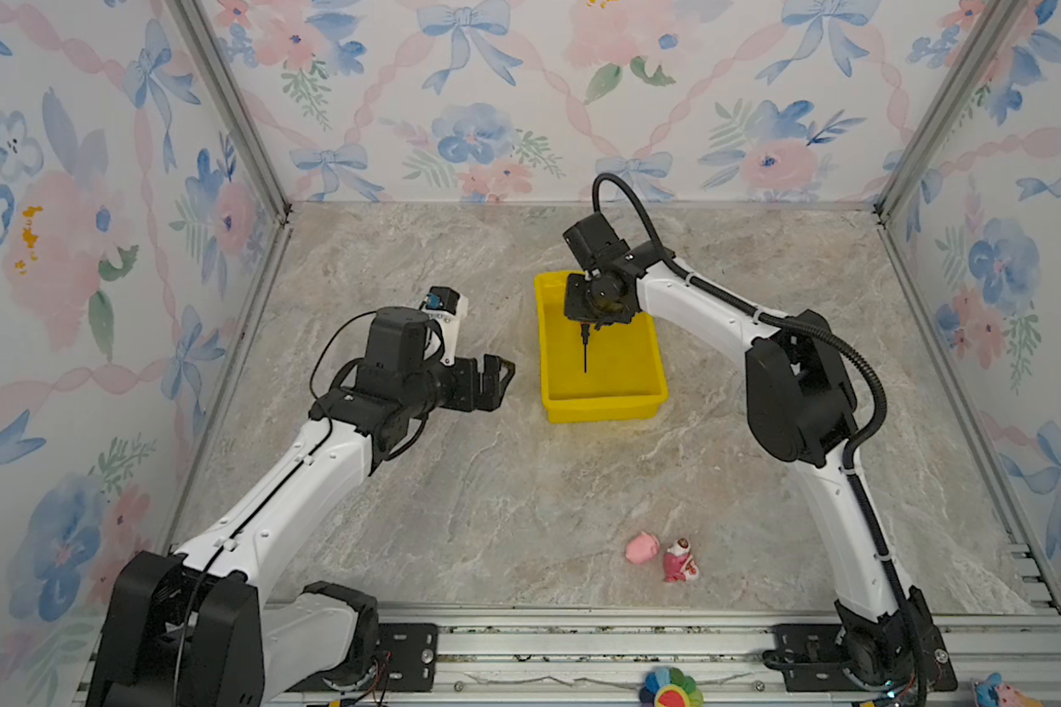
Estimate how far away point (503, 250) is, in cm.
115.9
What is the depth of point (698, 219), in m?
1.209
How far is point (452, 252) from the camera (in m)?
1.158
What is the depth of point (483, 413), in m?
0.962
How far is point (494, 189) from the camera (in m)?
1.235
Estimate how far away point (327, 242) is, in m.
1.174
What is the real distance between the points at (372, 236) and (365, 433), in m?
0.659
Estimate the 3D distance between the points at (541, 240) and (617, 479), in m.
0.461
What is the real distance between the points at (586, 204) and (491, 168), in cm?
19.8
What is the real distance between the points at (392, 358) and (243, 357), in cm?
51.2
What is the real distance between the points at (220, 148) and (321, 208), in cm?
21.4
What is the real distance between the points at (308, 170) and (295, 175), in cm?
2.9
